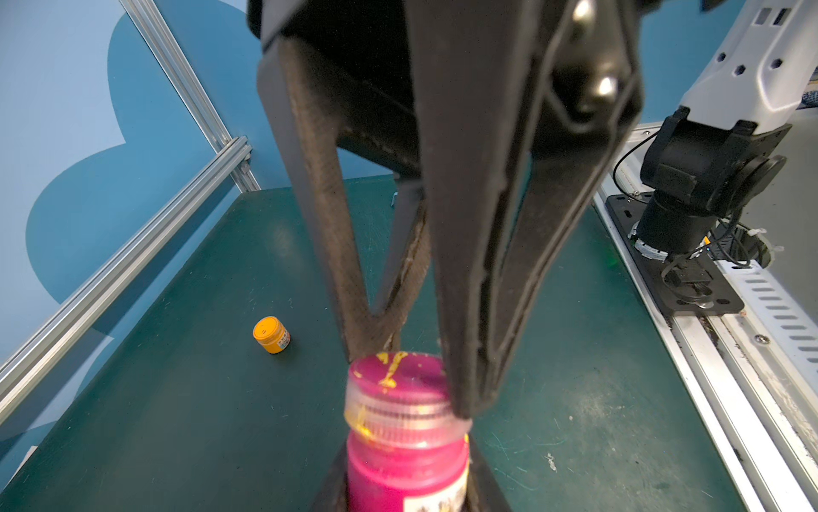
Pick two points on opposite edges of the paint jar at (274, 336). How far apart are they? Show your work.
Physical span: about 4.4 cm
Edges: (259, 321), (285, 347)
Apparent span = sqrt((285 - 259)^2 + (347 - 321)^2) = 37 px
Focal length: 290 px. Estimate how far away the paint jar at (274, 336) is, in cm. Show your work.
Distance = focal length * physical span / apparent span = 290 * 4.4 / 37 = 34.5 cm
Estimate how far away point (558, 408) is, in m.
0.270
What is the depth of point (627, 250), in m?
0.369
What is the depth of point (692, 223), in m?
0.296
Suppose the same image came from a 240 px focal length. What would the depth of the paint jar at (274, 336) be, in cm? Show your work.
Distance = focal length * physical span / apparent span = 240 * 4.4 / 37 = 28.5 cm
